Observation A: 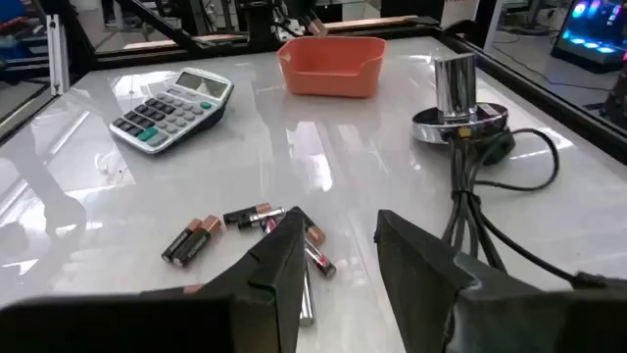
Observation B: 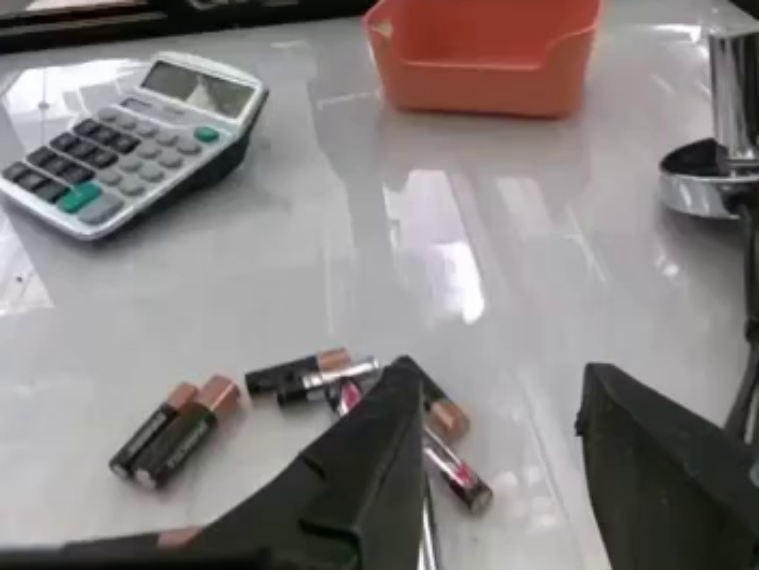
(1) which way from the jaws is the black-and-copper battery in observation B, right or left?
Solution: left
